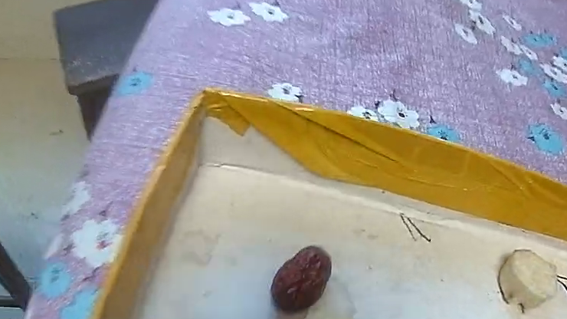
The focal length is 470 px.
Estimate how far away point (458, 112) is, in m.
0.28
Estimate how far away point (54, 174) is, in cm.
112.2
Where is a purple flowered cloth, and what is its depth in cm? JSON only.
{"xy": [439, 34], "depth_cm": 32.0}
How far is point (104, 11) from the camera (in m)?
0.76
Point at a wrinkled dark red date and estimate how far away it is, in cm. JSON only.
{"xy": [299, 284], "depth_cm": 17.3}
